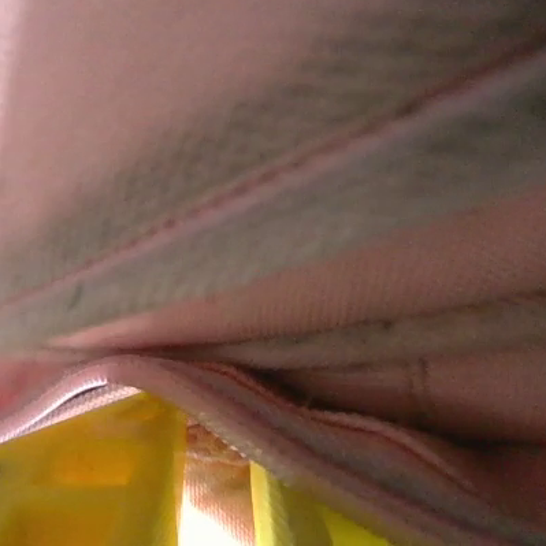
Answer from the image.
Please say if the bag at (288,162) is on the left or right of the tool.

Right.

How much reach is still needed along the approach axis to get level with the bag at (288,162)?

25mm.

